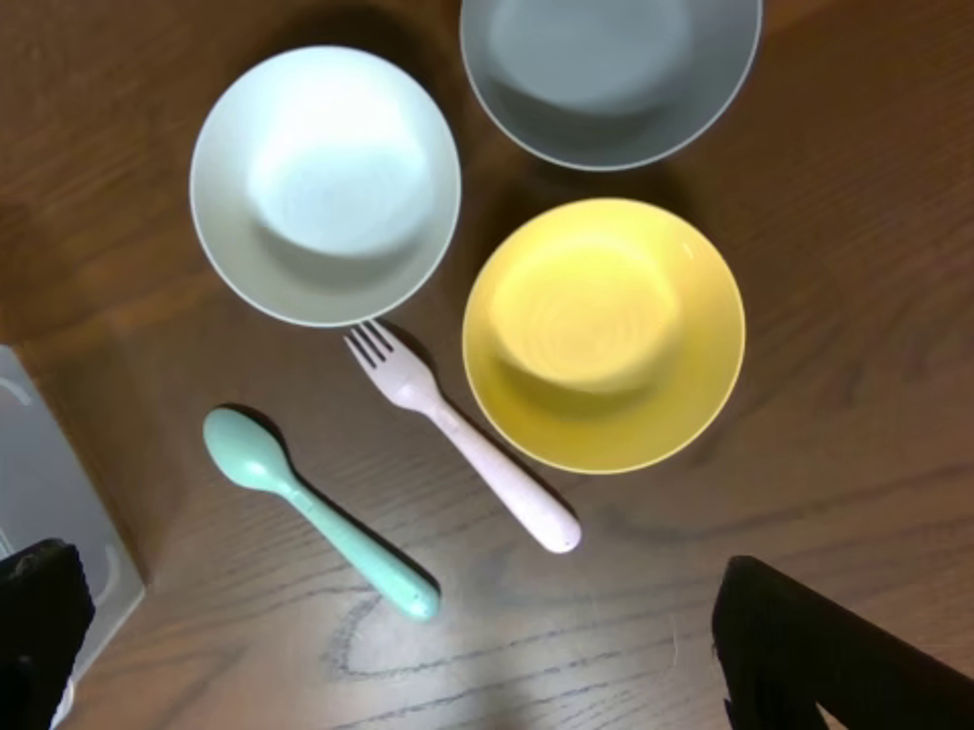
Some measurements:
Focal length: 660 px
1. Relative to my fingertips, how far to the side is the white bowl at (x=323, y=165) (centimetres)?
3.6 cm to the left
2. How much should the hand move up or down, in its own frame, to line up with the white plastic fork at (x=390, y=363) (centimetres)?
6.8 cm down
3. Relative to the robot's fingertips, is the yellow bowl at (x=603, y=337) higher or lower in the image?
higher
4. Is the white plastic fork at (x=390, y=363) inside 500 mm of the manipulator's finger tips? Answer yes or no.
yes
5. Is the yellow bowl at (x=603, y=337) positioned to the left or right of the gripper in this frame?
right
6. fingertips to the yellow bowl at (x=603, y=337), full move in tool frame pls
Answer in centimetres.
10.3 cm to the right, 5.3 cm down, 23.0 cm forward
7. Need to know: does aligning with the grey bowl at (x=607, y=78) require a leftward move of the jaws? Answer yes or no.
no
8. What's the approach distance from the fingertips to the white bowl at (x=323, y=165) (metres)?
about 0.267 m
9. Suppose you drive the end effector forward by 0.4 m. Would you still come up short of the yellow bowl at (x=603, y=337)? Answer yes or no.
no
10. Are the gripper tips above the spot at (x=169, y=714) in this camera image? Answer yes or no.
yes
